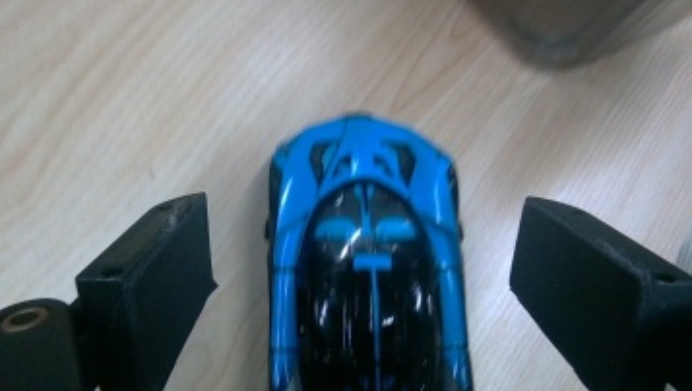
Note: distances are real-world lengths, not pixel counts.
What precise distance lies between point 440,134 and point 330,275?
0.085 m

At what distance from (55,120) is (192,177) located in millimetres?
66

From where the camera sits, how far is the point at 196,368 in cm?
14.5

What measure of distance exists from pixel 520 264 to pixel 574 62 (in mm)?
144

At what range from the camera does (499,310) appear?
0.527 feet

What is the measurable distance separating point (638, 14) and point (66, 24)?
0.792 feet

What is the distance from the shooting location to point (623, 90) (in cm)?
19.9

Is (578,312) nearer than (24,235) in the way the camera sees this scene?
Yes

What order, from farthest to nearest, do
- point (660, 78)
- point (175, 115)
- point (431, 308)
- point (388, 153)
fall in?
1. point (660, 78)
2. point (175, 115)
3. point (388, 153)
4. point (431, 308)

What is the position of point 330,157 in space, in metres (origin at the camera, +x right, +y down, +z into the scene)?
(-0.006, -0.014, 0.153)

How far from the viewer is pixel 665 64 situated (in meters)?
0.206

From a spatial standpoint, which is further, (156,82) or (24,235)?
(156,82)

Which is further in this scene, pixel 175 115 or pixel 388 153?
pixel 175 115

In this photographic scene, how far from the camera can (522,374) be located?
0.153m

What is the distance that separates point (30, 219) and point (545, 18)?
235mm

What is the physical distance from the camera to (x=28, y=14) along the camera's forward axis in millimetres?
190

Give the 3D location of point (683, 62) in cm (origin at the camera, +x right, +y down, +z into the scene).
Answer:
(15.8, -6.2, 20.7)

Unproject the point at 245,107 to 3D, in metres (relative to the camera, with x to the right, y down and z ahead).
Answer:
(-0.044, -0.038, 0.182)

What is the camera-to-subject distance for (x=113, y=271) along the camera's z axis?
6.7cm

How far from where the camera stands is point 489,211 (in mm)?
174

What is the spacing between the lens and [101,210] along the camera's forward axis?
0.162 meters

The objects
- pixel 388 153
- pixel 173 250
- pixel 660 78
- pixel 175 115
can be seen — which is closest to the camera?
pixel 173 250

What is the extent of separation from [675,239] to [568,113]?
66mm
